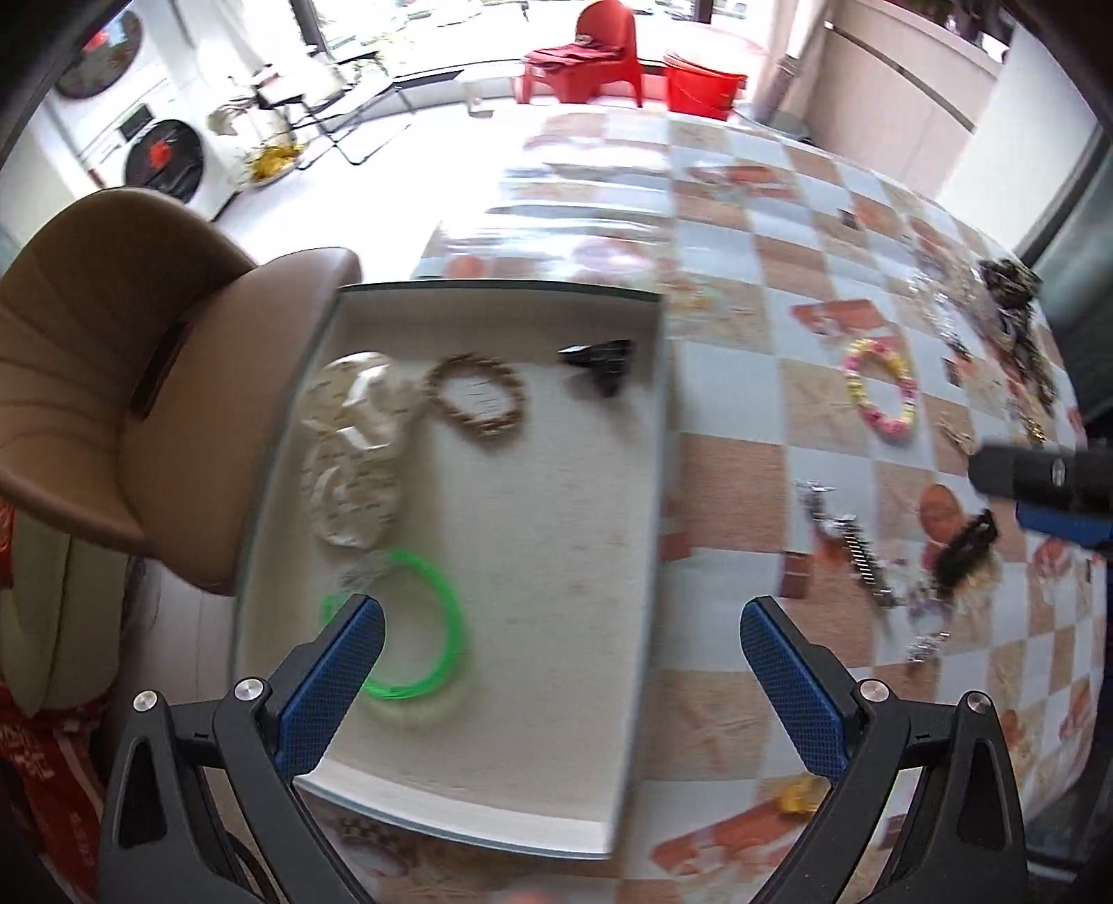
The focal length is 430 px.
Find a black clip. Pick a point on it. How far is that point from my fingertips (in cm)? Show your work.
Where the fingertips would meet: pixel (560, 586), depth ≈ 13.1 cm
Black clip: pixel (601, 358), depth ≈ 22.7 cm
Forward = object depth − fingertip depth = 22.7 − 13.1 = 9.6 cm
Right of the fingertips ≈ 2.2 cm
Down from the fingertips ≈ -9.8 cm
Straight-line distance = √(forward² + right² + down²) = √(9.6² + 2.2² + (-9.8)²) = 13.9 cm
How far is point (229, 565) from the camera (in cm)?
34.7
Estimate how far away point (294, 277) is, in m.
0.463
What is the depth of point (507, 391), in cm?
23.8
